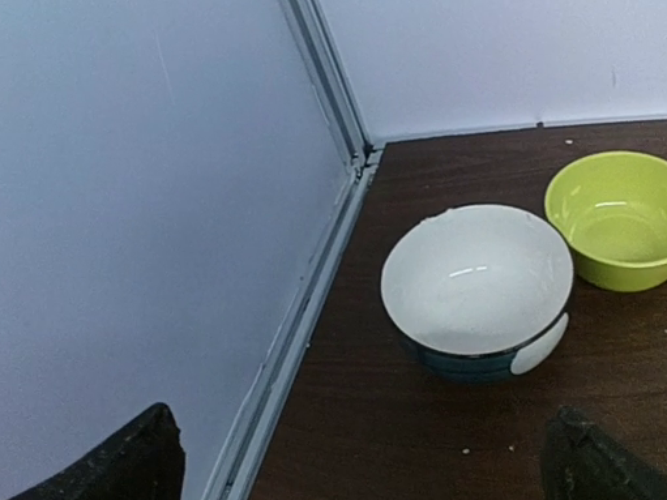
How far forward until the jaws are level with the green bowl seen at (628, 212)?
roughly 20.2 centimetres

i need the depth for the blue bowl seen at (478, 281)
roughly 28.2 centimetres

Give me the side offset to the green bowl seen at (628, 212), measured from the fingertips.
20.2 centimetres right

left/right distance from the fingertips to the blue bowl seen at (478, 281)
7.8 centimetres right

